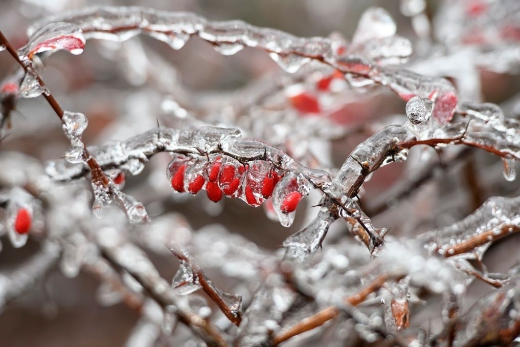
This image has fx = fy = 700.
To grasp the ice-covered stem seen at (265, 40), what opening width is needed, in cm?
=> 1.1 cm.
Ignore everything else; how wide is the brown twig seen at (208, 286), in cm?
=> 0.5 cm.
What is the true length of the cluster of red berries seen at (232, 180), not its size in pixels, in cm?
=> 6.1 cm.
